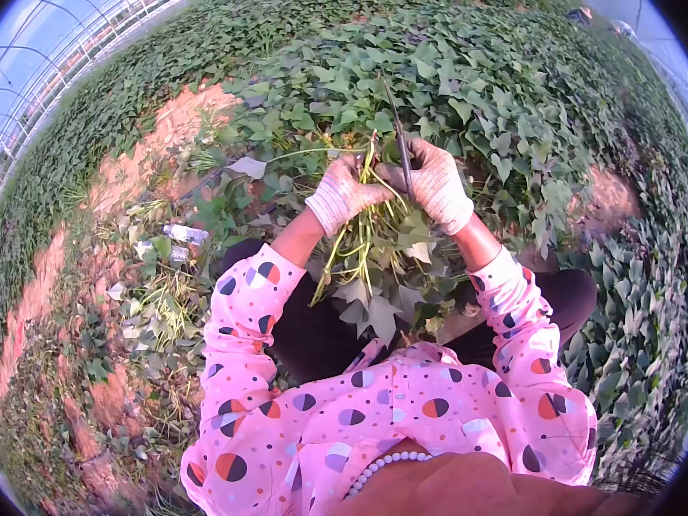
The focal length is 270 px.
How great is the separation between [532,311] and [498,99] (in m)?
0.863

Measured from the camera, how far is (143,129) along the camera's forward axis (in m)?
1.391

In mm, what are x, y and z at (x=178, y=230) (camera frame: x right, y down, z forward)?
(-690, -114, 947)

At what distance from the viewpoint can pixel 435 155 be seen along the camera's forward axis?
0.967ft

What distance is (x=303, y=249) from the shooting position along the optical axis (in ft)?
1.142

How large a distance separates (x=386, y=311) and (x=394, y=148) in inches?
9.14

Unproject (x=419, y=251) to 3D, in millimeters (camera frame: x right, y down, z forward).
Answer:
(109, -10, 372)

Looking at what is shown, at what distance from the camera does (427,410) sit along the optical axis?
0.863ft

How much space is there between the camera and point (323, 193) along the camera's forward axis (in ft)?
1.083

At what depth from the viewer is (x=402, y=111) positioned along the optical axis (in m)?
0.855

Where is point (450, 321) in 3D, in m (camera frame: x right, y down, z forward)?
(0.353, 0.210, 0.812)

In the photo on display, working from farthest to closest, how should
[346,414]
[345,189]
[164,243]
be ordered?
[164,243] > [345,189] > [346,414]

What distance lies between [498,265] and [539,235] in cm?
64.8

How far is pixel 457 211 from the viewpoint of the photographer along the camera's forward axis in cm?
29.9

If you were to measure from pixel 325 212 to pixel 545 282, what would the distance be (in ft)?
1.819

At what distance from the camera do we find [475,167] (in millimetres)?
948

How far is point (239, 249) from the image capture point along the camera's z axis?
40.8 centimetres

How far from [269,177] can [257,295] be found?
1.922 feet

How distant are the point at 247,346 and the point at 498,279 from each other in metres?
0.348

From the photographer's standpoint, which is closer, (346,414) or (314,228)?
(346,414)

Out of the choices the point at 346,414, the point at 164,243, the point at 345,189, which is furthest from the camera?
the point at 164,243

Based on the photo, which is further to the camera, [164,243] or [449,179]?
[164,243]

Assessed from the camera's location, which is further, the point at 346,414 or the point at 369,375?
the point at 369,375
